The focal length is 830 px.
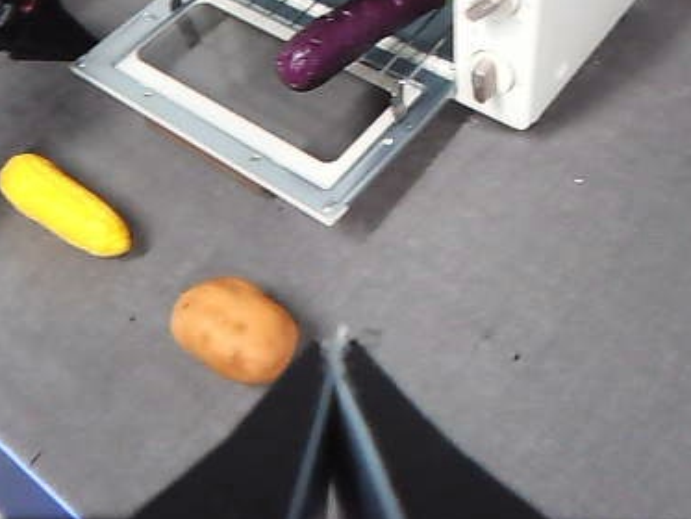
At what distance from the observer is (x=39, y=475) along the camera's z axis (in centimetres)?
56.8

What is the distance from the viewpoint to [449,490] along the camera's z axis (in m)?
0.087

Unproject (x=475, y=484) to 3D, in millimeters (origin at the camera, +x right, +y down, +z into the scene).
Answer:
(13, 23, 89)

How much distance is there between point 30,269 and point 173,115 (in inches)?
6.42

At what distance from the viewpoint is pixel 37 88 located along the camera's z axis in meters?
0.754

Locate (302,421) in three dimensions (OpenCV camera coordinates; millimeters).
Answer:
(-5, 19, 102)

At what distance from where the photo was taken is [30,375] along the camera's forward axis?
0.605 m

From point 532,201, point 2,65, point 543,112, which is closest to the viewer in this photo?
point 532,201

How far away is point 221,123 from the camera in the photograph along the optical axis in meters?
0.652

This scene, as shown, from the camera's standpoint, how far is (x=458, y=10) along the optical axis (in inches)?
22.70

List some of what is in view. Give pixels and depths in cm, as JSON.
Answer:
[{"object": "yellow vegetable", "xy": [65, 204], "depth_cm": 63.7}, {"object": "tan potato", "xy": [232, 329], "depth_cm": 54.7}, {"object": "dark-purple eggplant", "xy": [360, 30], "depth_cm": 59.2}]

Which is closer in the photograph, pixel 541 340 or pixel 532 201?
pixel 541 340

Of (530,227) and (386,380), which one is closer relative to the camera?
(386,380)

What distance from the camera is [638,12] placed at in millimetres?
726

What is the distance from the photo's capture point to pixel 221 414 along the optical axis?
57.6 centimetres

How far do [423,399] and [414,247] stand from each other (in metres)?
0.119

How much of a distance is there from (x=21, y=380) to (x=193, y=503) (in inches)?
22.33

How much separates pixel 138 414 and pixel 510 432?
25.1 cm
